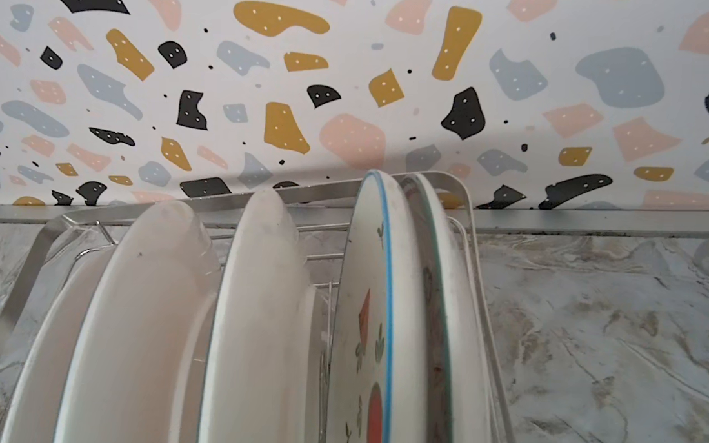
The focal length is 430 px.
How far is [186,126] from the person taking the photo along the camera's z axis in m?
0.396

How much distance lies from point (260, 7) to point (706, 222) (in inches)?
14.58

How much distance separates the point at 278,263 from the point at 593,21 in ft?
0.829

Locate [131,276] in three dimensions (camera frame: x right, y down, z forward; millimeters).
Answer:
(-83, 19, 153)

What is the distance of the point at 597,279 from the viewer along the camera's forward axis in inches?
13.54

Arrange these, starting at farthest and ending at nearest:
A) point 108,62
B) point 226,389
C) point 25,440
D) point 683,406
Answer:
point 108,62, point 683,406, point 25,440, point 226,389

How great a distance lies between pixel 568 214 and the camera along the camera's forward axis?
0.398 metres

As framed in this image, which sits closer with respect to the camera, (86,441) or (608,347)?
(86,441)

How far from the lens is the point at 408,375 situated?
0.360ft

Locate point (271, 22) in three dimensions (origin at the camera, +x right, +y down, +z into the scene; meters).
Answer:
(-0.060, -0.130, 0.314)

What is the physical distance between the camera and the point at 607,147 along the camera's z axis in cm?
36.0

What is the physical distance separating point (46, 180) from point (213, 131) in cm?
24.4

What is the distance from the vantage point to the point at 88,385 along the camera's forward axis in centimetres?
12.6

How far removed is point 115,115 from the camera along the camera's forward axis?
1.299 feet

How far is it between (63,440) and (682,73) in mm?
384

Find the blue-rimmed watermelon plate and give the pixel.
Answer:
[367, 411]

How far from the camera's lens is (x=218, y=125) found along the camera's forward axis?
0.392 metres

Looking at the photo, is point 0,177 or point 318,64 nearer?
point 318,64
